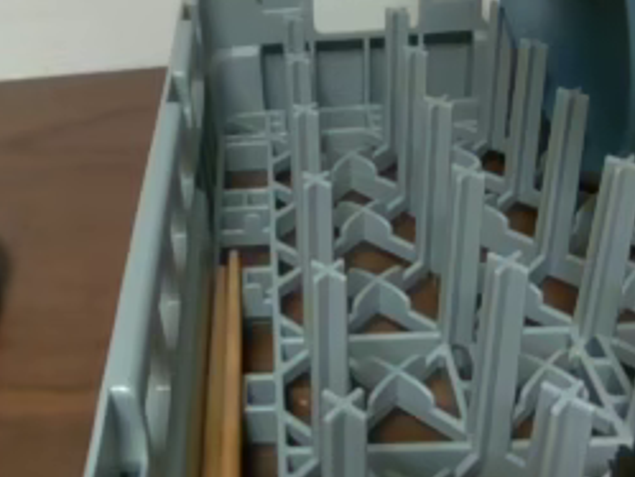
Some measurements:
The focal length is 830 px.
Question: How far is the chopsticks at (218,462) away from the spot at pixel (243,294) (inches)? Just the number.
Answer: 3.8

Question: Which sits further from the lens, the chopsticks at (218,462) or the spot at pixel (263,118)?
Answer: spot at pixel (263,118)

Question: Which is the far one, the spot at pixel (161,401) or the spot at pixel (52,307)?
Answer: spot at pixel (52,307)

